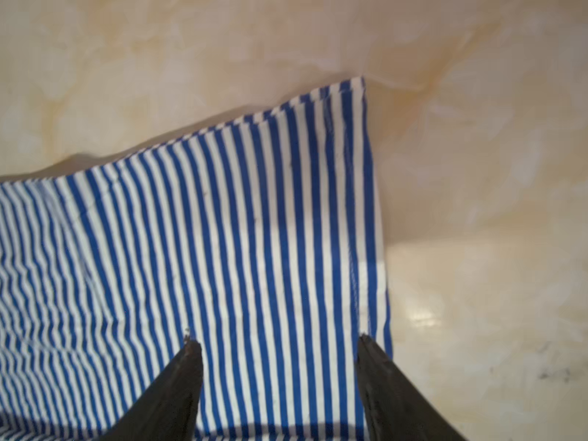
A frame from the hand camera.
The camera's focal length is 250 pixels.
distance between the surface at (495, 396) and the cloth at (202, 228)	18.0cm
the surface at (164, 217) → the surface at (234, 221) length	4.3cm
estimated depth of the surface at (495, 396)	13.9cm
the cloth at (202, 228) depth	14.1cm
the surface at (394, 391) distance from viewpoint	7.5cm
